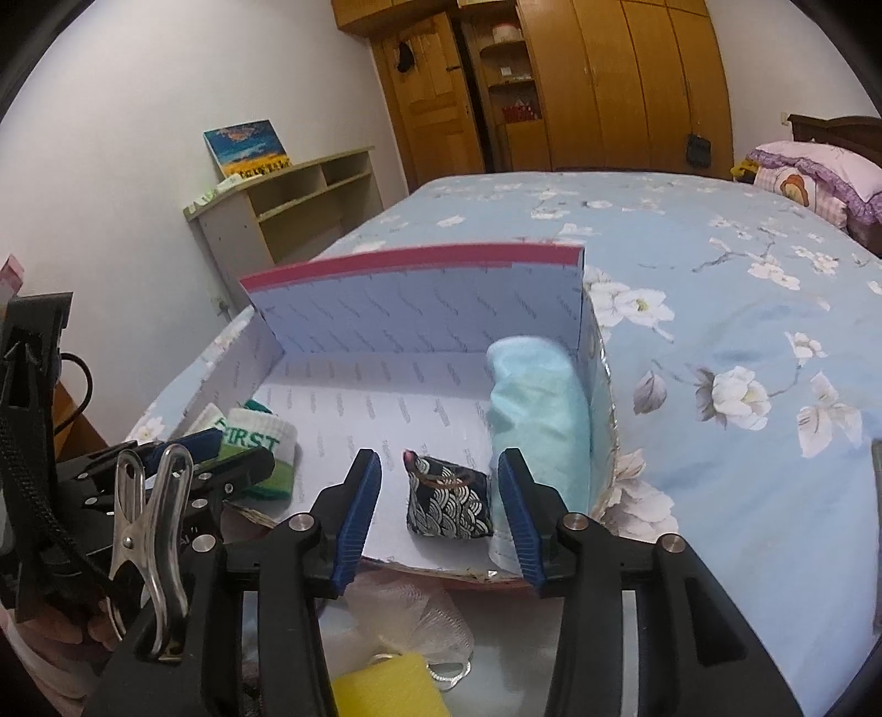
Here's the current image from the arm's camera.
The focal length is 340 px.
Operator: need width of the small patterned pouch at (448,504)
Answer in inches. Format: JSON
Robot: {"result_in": 1.4}
